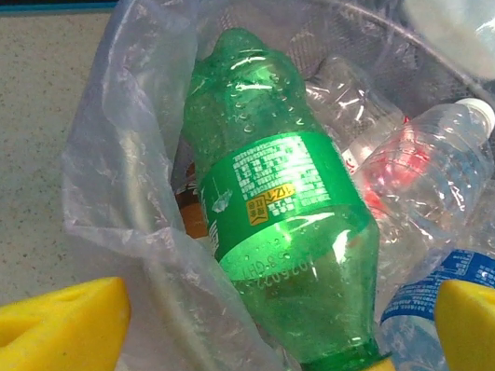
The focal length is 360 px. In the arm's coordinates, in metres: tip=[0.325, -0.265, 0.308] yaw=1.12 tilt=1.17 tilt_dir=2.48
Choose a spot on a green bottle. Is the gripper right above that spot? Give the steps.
Green bottle: pixel (293, 229)
Where the gripper would land: below the image
Offset right in the image ≈ 0.007 m
Offset up in the image ≈ 0.025 m
Image right, in the arm's axes = (cos(yaw), sin(yaw)) = (cos(1.12), sin(1.12)) = (0.436, 0.900)
Image up, in the arm's axes = (-sin(yaw), cos(yaw)) = (-0.900, 0.436)
Move = offset right * image right + offset up * image up = 0.007 * (0.436, 0.900) + 0.025 * (-0.900, 0.436) = (-0.019, 0.017) m
New position = tip + move = (0.325, -0.265) + (-0.019, 0.017) = (0.306, -0.248) m
Length of the move = sqrt((-0.019)^2 + 0.017^2) = 0.025 m
Lined up (within 0.02 m)? 0.025 >= 0.02, so no
